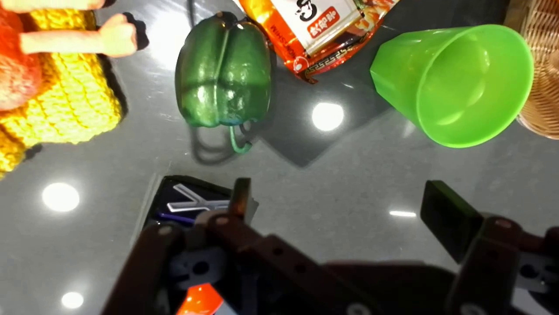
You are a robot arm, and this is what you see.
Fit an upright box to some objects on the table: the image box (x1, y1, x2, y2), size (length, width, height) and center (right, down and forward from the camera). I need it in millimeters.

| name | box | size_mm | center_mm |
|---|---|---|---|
| green bell pepper | [175, 12, 272, 153] | [84, 73, 84] | [-44, -71, 268] |
| green plastic cup | [370, 24, 534, 148] | [86, 83, 113] | [131, -70, 277] |

